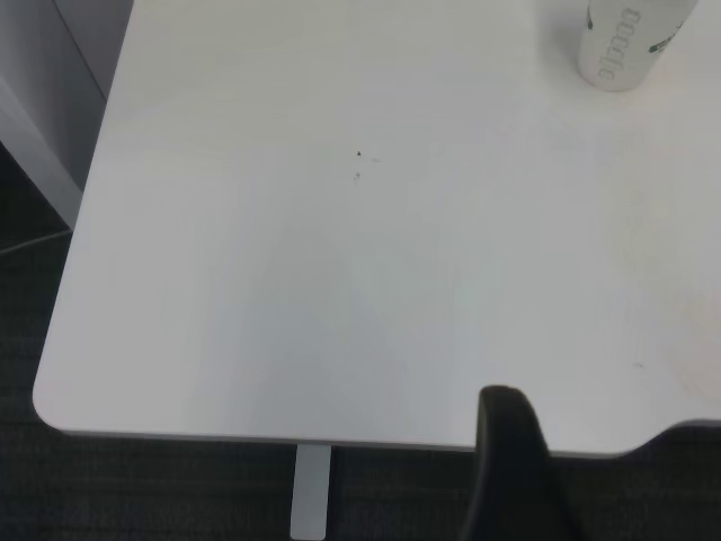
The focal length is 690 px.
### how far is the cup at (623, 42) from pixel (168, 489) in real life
about 101.1 cm

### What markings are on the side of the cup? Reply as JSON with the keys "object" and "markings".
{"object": "cup", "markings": "grey lettering and dark leaf-like shapes"}

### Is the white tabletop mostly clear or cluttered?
Mostly clear

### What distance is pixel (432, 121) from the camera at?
about 59.2 cm

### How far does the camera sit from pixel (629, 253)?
about 53.5 cm

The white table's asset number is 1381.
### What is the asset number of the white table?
1381

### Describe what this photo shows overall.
The photo looks down at a mostly empty white surface with rounded corners, set above a dark floor. A piece of tableware is partly in view at the top right, and dark shapes reach in from the bottom edge. A pale grey panel stands at the top left.

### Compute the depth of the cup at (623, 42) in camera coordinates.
about 54.8 cm

